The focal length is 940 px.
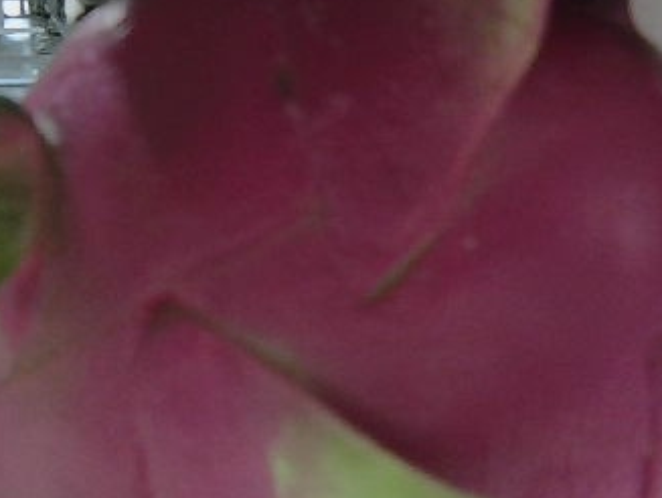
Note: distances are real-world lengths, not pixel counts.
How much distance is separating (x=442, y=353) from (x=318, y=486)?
1.6 centimetres

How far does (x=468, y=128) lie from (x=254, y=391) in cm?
3.0

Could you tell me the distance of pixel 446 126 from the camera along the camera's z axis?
8.2 cm

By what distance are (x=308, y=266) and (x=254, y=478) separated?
0.065 ft

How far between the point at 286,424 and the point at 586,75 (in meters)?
0.04

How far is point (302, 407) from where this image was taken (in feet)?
0.28

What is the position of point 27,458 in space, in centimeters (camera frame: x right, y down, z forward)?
(-3.0, 2.1, 9.3)

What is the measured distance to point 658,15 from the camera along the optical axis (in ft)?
0.26

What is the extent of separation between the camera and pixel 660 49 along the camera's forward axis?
0.08m

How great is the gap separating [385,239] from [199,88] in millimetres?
22

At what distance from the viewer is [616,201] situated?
87 mm

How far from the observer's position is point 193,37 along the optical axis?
8.8cm

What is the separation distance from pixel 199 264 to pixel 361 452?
0.073ft

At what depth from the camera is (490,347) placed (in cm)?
8.5

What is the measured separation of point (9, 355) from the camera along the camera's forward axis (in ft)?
0.30

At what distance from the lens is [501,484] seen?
0.09 meters

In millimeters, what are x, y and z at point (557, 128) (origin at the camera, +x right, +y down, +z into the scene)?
(21, -11, 87)

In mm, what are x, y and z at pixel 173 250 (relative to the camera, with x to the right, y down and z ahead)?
(-15, 0, 86)
